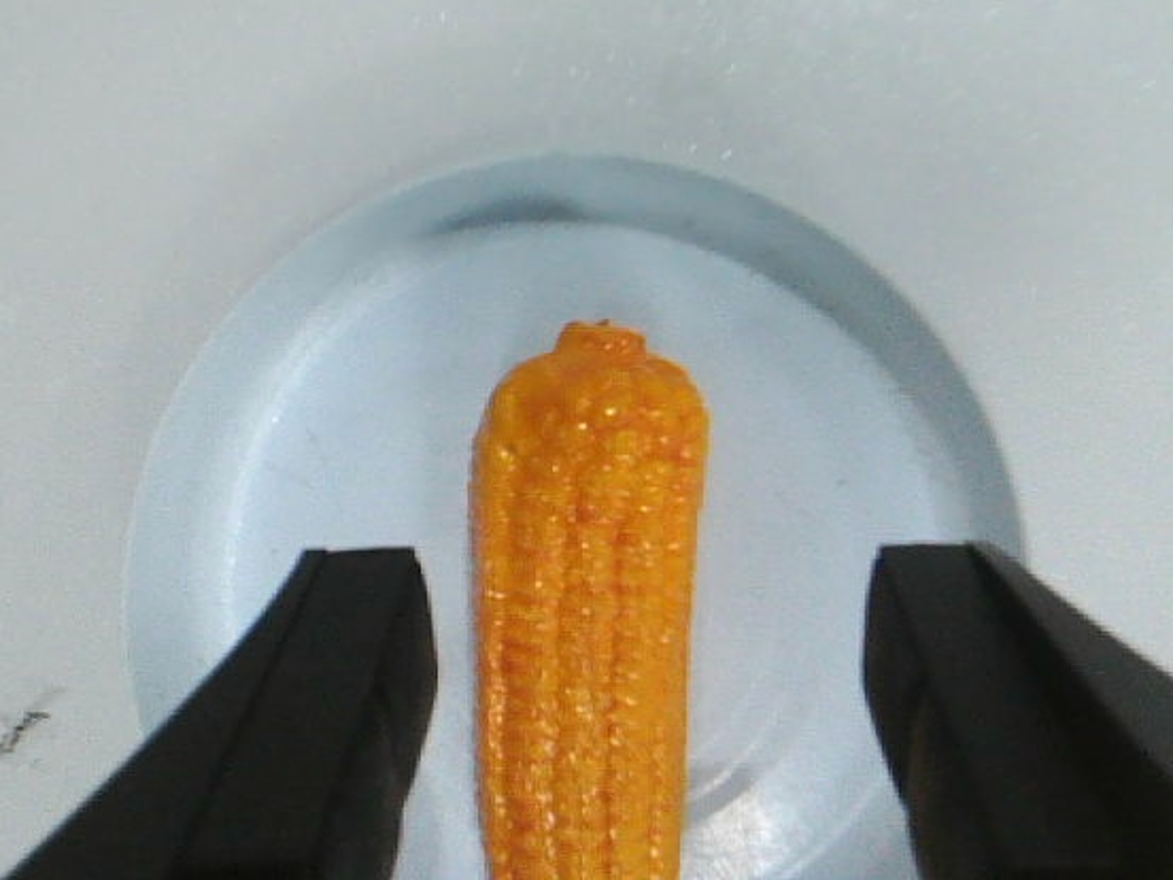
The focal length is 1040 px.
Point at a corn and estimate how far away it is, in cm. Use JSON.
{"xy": [589, 449], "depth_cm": 18.1}
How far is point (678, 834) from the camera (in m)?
0.199
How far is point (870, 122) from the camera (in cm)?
22.2
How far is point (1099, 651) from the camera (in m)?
0.088
